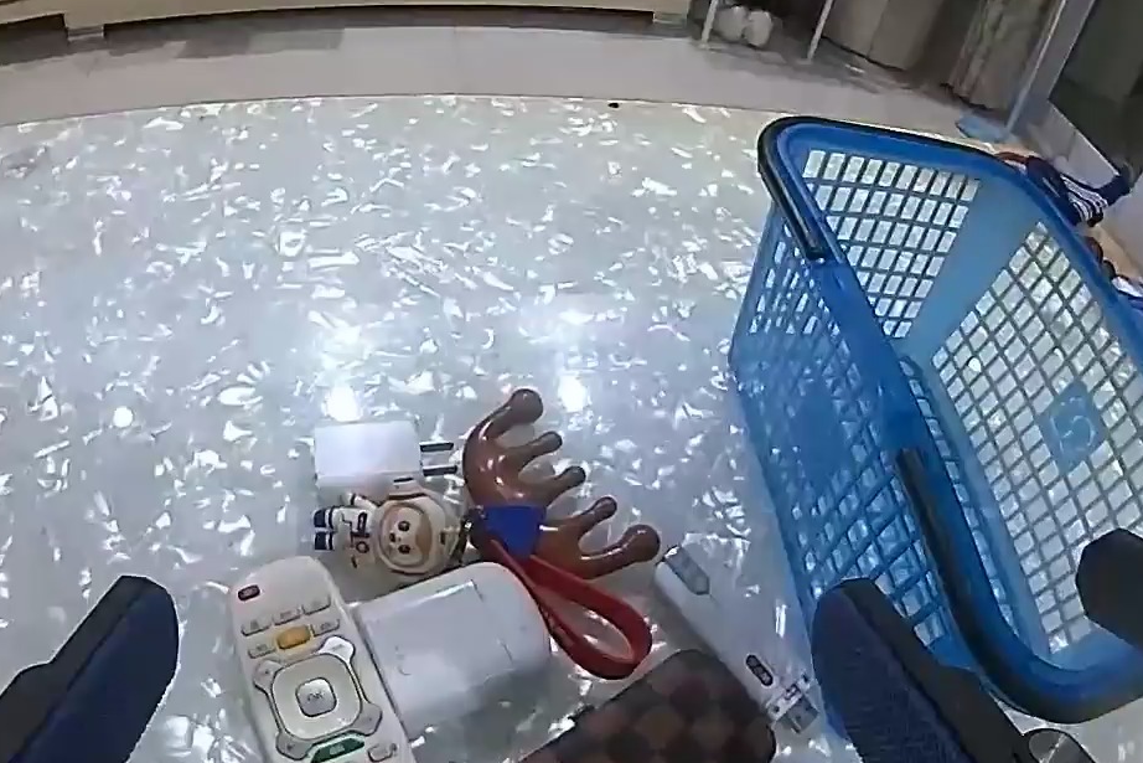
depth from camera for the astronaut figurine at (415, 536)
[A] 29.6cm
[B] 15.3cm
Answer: A
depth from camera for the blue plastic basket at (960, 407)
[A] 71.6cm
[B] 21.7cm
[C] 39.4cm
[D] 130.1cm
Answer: C
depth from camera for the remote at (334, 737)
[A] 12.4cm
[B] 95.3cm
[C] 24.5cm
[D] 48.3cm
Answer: C
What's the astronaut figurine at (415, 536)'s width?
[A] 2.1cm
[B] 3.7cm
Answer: B
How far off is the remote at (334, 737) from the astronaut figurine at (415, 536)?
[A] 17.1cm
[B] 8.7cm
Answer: B
